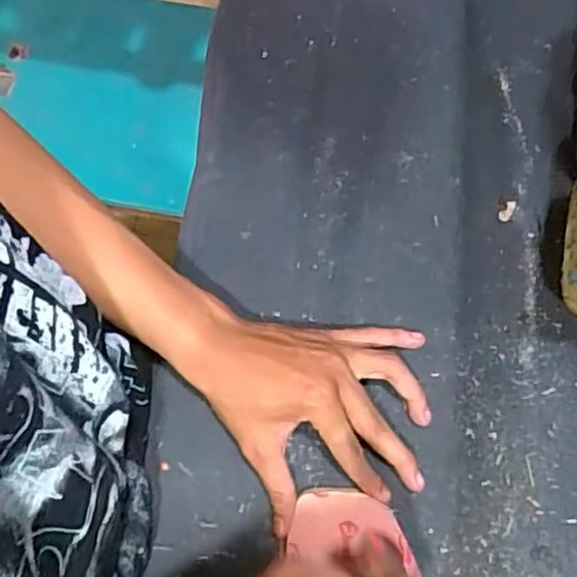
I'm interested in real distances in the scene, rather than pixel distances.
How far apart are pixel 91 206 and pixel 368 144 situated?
23.0 centimetres

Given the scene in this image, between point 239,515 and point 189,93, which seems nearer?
point 239,515

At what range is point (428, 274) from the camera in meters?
0.501

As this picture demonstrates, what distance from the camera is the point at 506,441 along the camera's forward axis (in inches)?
19.04

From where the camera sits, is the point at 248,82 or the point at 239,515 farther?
the point at 248,82

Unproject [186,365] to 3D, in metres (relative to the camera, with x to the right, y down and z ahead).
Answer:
(-0.066, 0.050, 0.440)

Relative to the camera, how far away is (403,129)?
53.6 cm

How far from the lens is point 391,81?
556 millimetres

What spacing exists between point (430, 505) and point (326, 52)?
378mm

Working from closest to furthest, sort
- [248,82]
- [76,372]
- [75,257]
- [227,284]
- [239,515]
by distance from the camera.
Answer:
[76,372]
[75,257]
[239,515]
[227,284]
[248,82]

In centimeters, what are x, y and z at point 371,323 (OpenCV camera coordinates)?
(6.1, 2.6, 48.7)

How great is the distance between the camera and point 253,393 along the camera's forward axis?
16.85 inches

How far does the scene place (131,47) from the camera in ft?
2.953

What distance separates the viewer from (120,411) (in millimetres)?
372

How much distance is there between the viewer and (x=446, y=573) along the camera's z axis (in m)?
0.441

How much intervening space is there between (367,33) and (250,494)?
0.387m

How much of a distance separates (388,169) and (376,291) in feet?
0.337

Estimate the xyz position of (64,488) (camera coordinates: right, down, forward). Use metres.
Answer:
(-0.100, 0.089, 0.308)

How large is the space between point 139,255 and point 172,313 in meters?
0.043

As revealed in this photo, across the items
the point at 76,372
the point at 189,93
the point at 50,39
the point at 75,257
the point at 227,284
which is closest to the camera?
the point at 76,372

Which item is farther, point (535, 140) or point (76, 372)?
point (535, 140)

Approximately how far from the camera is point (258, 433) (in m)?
0.434

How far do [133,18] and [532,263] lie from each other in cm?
62.2
